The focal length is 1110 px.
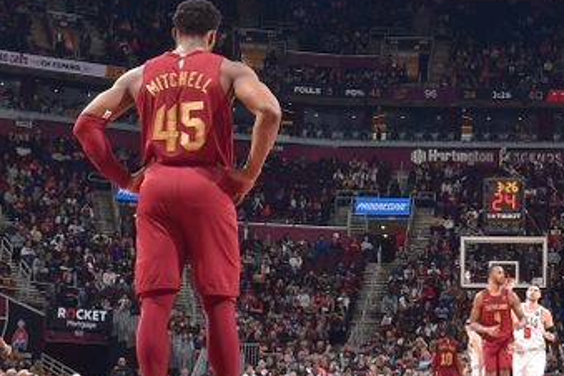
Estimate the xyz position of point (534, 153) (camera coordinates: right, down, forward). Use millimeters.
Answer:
(9054, -1233, 41034)

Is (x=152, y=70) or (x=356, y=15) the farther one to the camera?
(x=356, y=15)

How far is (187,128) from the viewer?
5.61 meters

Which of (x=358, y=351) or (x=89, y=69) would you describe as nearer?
(x=358, y=351)

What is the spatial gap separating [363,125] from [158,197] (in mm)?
36768

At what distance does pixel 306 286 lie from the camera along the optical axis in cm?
3595

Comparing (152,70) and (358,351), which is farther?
(358,351)

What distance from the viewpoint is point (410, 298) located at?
113 feet

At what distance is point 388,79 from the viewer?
4245 cm

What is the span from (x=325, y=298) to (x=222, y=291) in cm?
2949

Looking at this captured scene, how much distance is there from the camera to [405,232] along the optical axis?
38621 millimetres

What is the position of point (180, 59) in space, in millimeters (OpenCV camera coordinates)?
(-535, -680, 5841)

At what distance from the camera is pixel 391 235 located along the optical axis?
3877 cm

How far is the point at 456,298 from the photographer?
3383 cm

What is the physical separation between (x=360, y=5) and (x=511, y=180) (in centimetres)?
1383

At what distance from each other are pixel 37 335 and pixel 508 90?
67.4ft

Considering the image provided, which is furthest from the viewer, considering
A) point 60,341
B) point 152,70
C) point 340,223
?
point 340,223

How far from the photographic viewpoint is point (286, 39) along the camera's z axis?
43448mm

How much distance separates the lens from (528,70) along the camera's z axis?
42969mm

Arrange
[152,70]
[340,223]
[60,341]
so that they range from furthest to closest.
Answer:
[340,223], [60,341], [152,70]

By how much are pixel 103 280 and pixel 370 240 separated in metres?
10.4

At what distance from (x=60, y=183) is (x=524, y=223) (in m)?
15.1

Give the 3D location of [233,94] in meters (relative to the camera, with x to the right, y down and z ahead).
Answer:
(-0.25, -0.49, 5.74)
